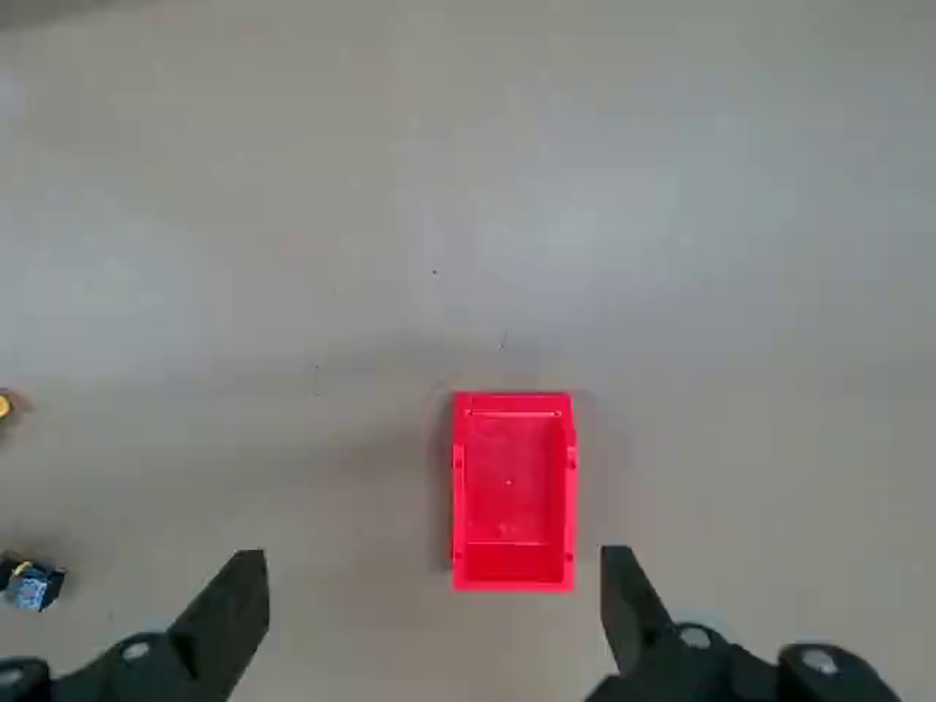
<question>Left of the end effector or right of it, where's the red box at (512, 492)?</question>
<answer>right</answer>
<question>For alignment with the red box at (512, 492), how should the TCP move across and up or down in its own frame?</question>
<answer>5.1 cm to the right, 13.6 cm down</answer>
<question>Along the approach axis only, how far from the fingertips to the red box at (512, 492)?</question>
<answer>approx. 41.2 cm</answer>
